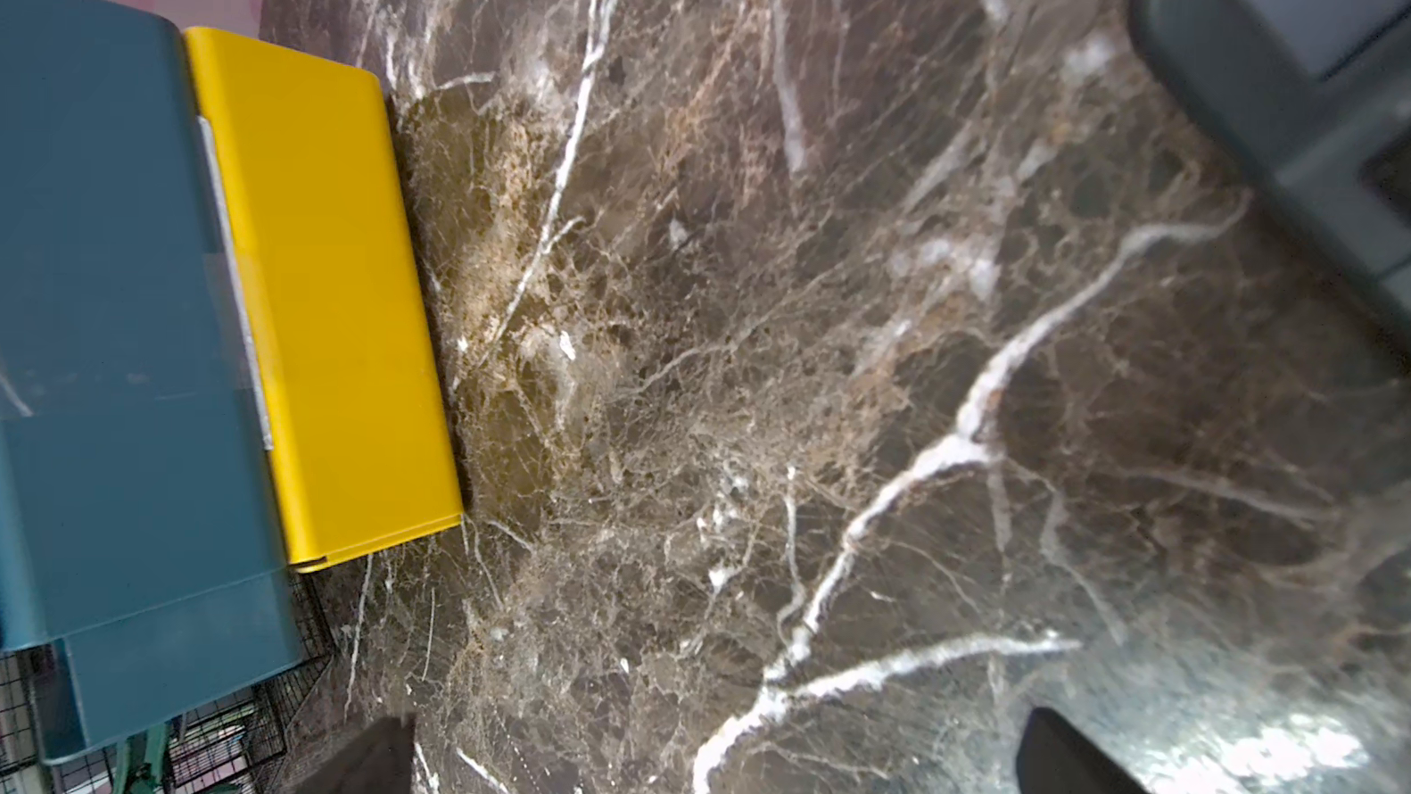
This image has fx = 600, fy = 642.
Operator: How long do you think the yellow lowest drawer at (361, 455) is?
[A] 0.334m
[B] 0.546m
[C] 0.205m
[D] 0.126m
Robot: [C] 0.205m
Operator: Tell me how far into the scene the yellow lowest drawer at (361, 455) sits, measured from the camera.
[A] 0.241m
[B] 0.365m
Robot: [A] 0.241m
